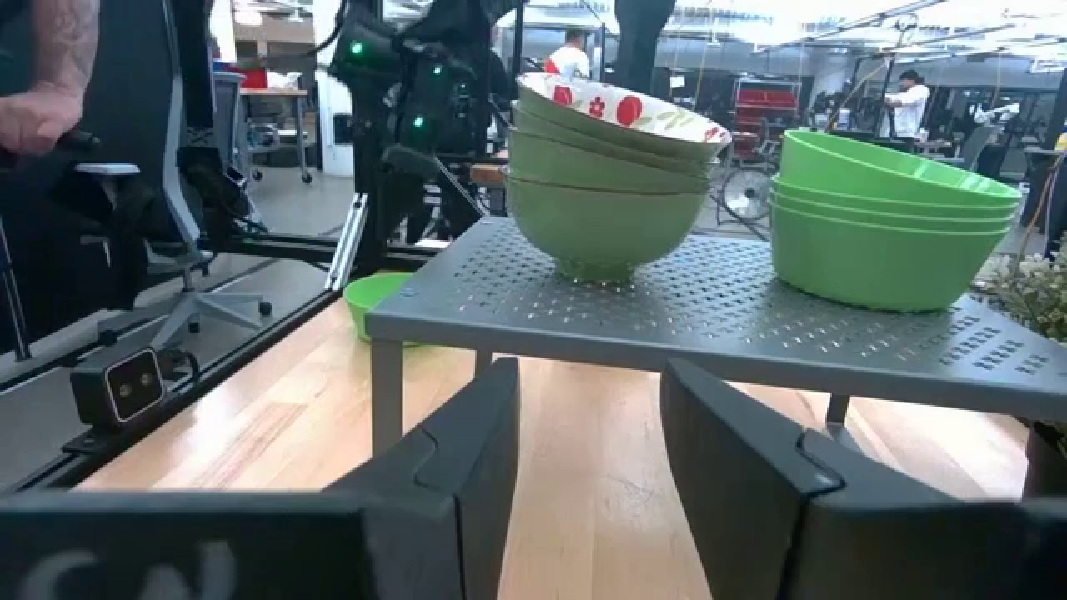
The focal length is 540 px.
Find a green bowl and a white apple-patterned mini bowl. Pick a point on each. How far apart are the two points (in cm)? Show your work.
Green bowl: pixel (864, 265), depth ≈ 28.4 cm
White apple-patterned mini bowl: pixel (579, 114), depth ≈ 26.6 cm
Gap across the image ≈ 16.9 cm
Depth gap = 28.4 − 26.6 = 1.8 cm
Distance = √(gap across the image² + depth gap²) = √(16.9² + 1.8²) = 17.0 cm
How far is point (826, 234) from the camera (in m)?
0.298
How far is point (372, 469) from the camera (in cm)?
6.5
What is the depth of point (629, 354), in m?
0.229
